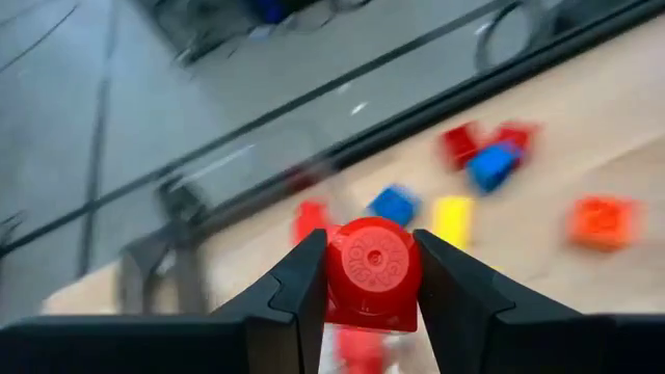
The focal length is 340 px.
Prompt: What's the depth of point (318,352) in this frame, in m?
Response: Roughly 0.087 m

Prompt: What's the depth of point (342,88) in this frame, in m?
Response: Roughly 1.670 m

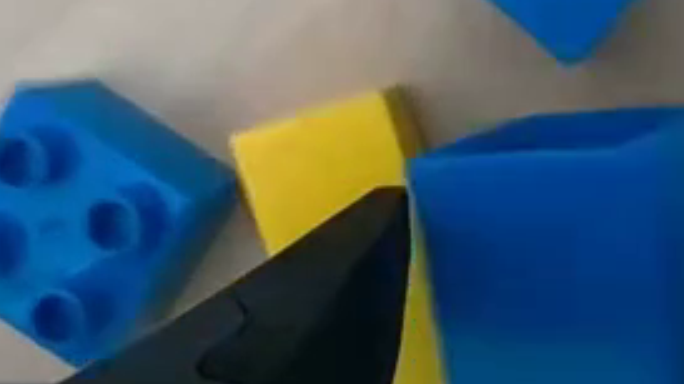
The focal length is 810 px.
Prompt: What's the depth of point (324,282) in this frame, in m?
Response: Roughly 0.080 m

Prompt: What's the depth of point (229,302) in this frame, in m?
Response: Roughly 0.078 m

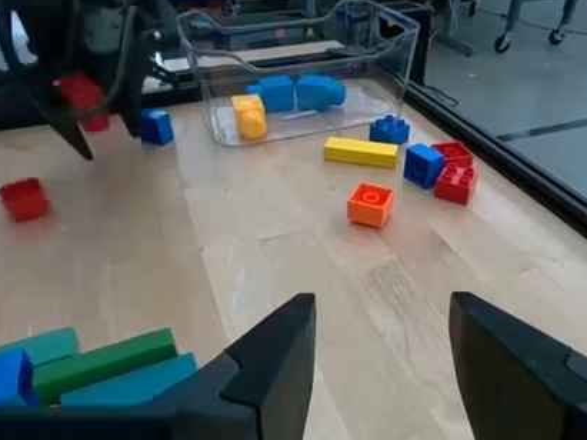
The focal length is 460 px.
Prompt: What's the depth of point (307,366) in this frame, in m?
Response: Roughly 0.093 m

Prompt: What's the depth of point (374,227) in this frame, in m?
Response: Roughly 0.391 m

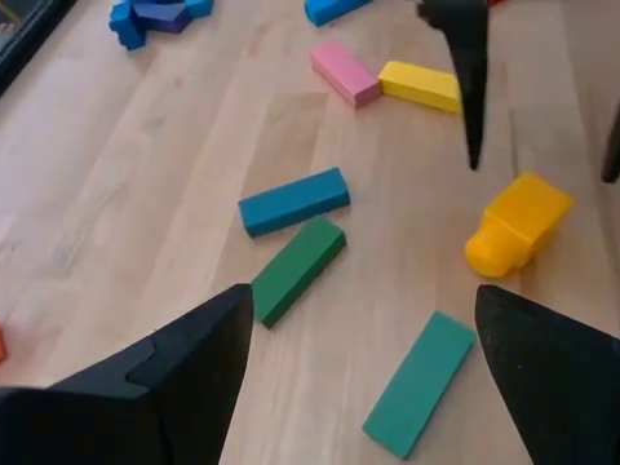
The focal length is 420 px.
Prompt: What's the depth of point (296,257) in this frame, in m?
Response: Roughly 0.256 m

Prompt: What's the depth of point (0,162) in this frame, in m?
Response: Roughly 0.384 m

